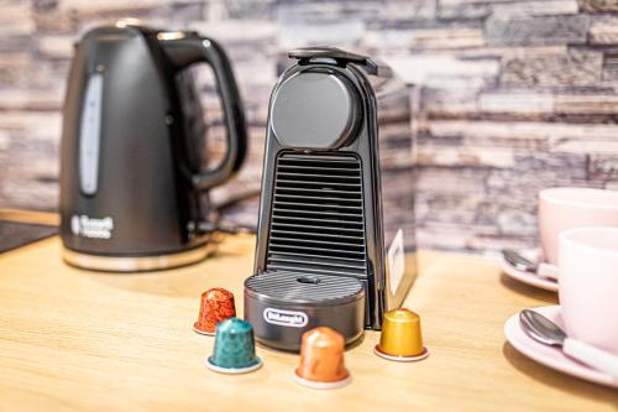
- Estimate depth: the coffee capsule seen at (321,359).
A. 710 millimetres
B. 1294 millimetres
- A. 710 millimetres
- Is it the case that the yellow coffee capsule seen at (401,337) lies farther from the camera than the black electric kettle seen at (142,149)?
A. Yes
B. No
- B. No
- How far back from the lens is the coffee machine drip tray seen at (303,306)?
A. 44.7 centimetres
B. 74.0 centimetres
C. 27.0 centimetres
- B. 74.0 centimetres
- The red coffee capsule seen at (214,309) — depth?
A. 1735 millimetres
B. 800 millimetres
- B. 800 millimetres
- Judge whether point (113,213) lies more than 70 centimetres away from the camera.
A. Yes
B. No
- A. Yes
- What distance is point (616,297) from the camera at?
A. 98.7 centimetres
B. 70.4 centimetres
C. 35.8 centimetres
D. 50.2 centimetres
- B. 70.4 centimetres
